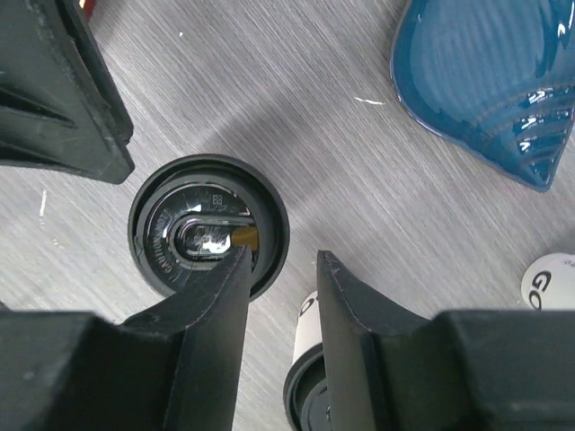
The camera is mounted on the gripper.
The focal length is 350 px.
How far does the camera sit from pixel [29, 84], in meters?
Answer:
0.115 m
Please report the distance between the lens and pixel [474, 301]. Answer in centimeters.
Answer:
33.0 cm
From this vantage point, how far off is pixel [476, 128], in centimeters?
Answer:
27.8 cm
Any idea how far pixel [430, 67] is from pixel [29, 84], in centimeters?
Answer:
26.2 cm
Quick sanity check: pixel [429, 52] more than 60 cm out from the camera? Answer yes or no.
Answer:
no
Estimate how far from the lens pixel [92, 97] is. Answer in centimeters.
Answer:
12.8 cm
